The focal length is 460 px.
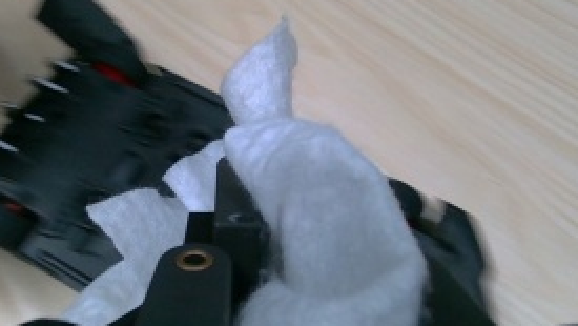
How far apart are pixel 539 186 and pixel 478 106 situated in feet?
0.124

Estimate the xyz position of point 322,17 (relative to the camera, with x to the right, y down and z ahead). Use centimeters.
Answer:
(1.5, -6.8, 21.5)

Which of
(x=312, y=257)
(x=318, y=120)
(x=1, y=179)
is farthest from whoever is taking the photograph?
(x=318, y=120)

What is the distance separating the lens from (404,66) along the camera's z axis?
0.199 m

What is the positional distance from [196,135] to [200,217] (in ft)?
0.100

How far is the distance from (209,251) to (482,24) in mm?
192

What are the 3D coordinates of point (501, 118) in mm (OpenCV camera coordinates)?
(79, -17, 185)

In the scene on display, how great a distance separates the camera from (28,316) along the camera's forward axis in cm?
12.9

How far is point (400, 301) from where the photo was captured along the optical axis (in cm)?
6.5

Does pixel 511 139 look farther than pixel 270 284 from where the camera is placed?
Yes

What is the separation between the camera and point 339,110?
7.21 inches

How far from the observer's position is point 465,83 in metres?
0.196

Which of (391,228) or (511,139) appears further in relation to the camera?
(511,139)

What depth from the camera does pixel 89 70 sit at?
132mm

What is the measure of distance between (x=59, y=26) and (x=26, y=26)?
85mm

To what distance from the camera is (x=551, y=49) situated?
0.687 ft

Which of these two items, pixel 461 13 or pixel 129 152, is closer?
pixel 129 152

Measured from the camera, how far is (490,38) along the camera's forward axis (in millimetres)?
211

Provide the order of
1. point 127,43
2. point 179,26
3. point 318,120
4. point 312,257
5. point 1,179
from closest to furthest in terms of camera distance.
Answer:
1. point 312,257
2. point 1,179
3. point 127,43
4. point 318,120
5. point 179,26

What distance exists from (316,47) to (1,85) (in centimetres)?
13.8

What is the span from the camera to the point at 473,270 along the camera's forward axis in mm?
96

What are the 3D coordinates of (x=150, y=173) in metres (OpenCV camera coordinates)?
(-0.032, 0.002, 0.103)
